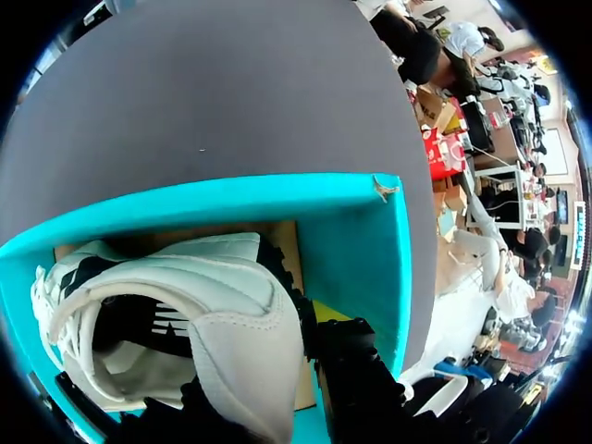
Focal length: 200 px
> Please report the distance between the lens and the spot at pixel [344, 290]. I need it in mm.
110 millimetres.
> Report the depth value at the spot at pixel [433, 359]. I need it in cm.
142 centimetres.
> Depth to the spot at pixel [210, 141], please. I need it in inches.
7 inches.
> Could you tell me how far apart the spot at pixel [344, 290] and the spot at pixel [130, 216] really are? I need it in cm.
11 centimetres.
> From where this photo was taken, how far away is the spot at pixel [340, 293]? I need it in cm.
12 centimetres.
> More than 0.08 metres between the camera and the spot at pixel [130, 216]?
No.
